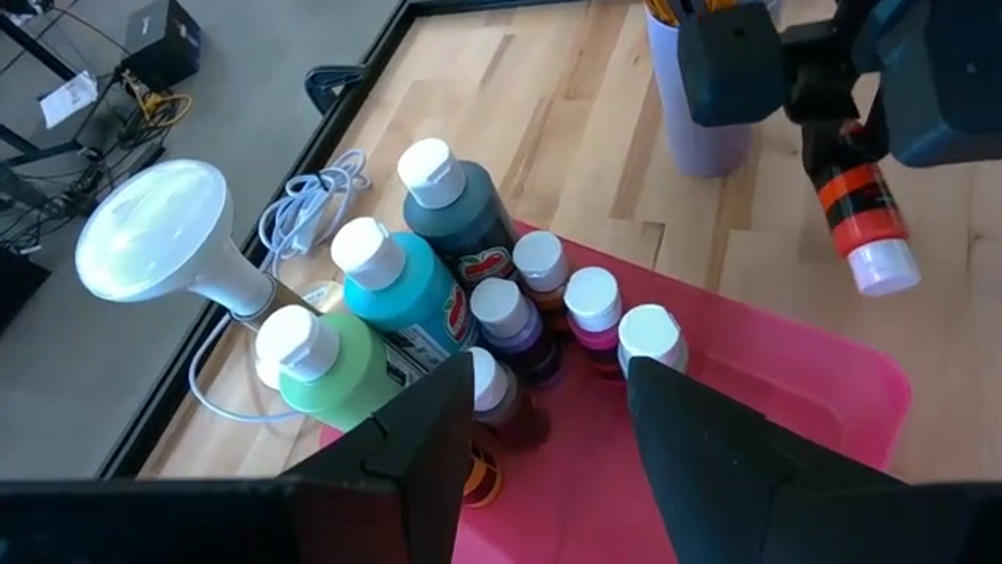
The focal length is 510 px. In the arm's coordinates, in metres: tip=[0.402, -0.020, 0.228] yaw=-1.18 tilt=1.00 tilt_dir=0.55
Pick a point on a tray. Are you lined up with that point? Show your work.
Tray: pixel (783, 373)
Spot straight below the gripper: (622, 544)
Offset right in the image ≈ 0.102 m
Offset up in the image ≈ 0.080 m
Image right, in the arm's axes = (cos(yaw), sin(yaw)) = (cos(-1.18), sin(-1.18)) = (0.381, -0.925)
Image up, in the arm's axes = (-sin(yaw), cos(yaw)) = (0.925, 0.381)
Move = offset right × image right + offset up × image up = 0.102 × (0.381, -0.925) + 0.080 × (0.925, 0.381) = (0.113, -0.064) m
Goal = tip + move = (0.402, -0.020) + (0.113, -0.064) = (0.515, -0.084) m
Length of the move = √(0.113² + (-0.064)²) = 0.130 m
Lined up (within 0.02 m)? 0.130 ≥ 0.02, so no
